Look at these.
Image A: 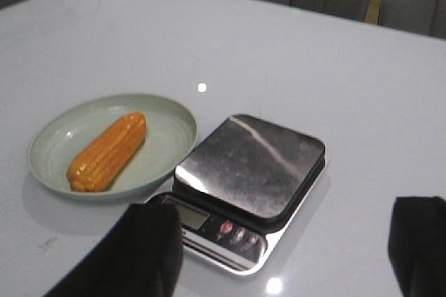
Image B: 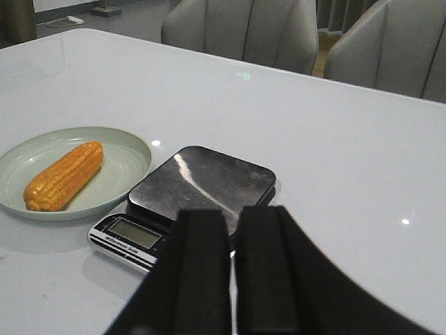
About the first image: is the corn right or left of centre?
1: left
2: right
1

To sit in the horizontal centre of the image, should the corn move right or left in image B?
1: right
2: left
1

